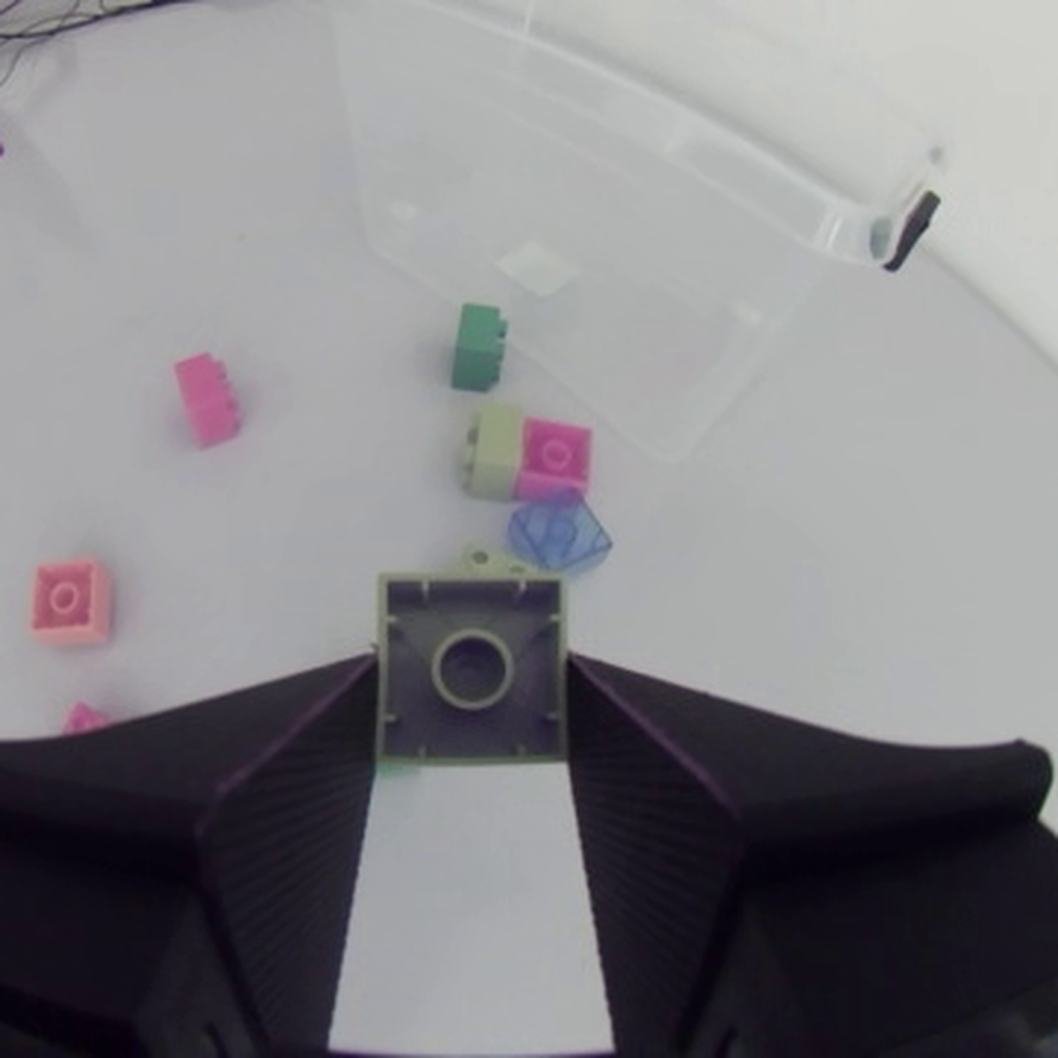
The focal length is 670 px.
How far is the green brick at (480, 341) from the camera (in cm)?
33.5
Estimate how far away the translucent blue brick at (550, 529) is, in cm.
28.0
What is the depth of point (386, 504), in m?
0.30
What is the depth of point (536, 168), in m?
0.24
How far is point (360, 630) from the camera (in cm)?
26.7
